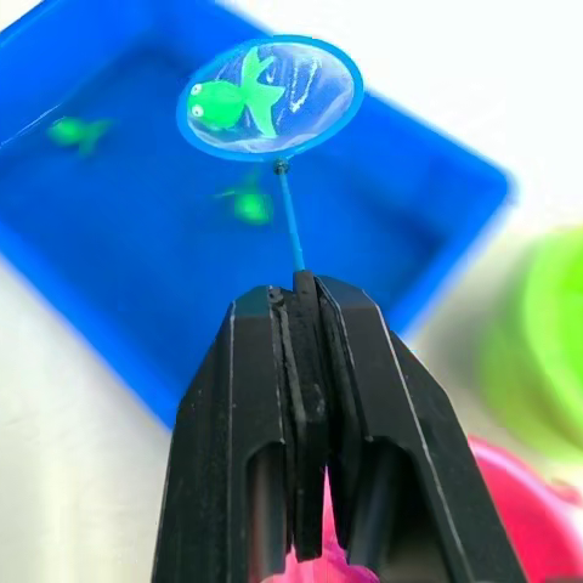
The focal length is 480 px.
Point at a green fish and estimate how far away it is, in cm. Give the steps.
Location: (218, 103)
Endpoints: (202, 82), (280, 96)
Size in pixels = √((280 - 202)² + (96 - 82)²) = 79 px
Physical size ≈ 3.4 cm
Distance from the camera = focal length · physical size / size in pixels = 480 · 3.4 / 79 = 20.7 cm
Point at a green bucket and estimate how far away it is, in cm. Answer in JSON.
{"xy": [538, 367], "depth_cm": 17.9}
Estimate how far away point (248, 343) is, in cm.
6.8
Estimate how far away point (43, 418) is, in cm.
26.4
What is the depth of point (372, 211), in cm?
27.6
